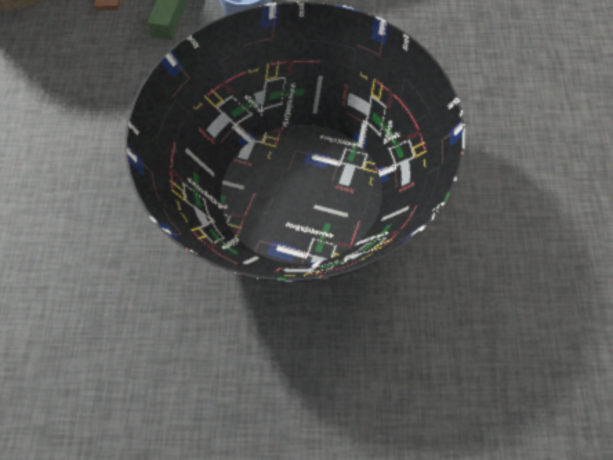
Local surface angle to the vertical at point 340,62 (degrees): 31
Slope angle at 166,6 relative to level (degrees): 1
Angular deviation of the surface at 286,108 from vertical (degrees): 35
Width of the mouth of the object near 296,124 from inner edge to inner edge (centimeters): 16
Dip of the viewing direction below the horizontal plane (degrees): 62
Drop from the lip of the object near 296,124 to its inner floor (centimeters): 6
